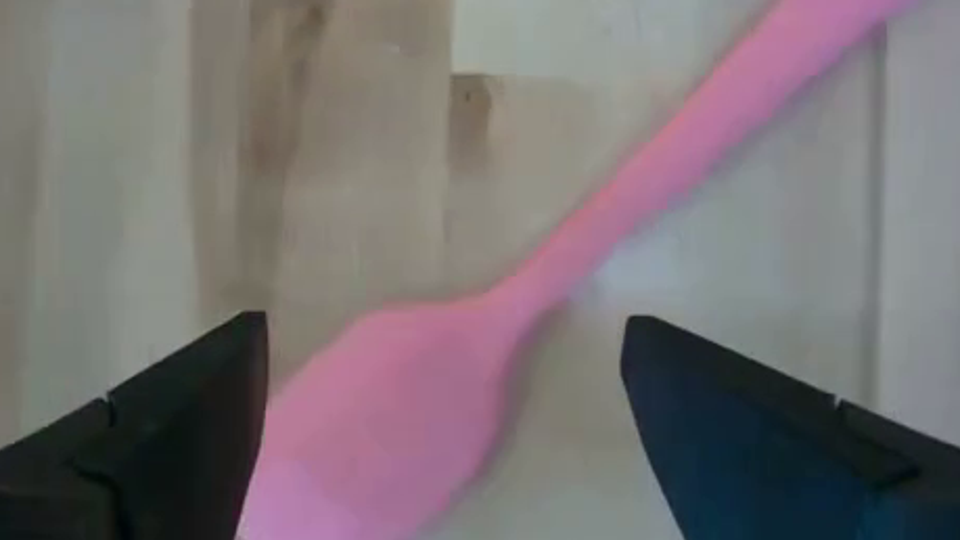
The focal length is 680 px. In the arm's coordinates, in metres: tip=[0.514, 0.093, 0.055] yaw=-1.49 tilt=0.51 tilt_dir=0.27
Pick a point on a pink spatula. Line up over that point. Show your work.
Pink spatula: pixel (551, 262)
Spot straight below the gripper: (453, 339)
Offset right in the picture: about 0.020 m
Offset up in the picture: about 0.015 m
Picture right, in the arm's axes = (cos(yaw), sin(yaw)) = (cos(-1.49), sin(-1.49)) = (0.081, -0.997)
Picture up, in the arm's axes = (-sin(yaw), cos(yaw)) = (0.997, 0.081)
Move = offset right * picture right + offset up * picture up = 0.020 * (0.081, -0.997) + 0.015 * (0.997, 0.081) = (0.017, -0.019) m
New position = tip + move = (0.514, 0.093) + (0.017, -0.019) = (0.531, 0.074) m
Length of the move = sqrt(0.017^2 + (-0.019)^2) = 0.025 m
Lined up already (within 0.02 m)? 0.025 >= 0.02, so no
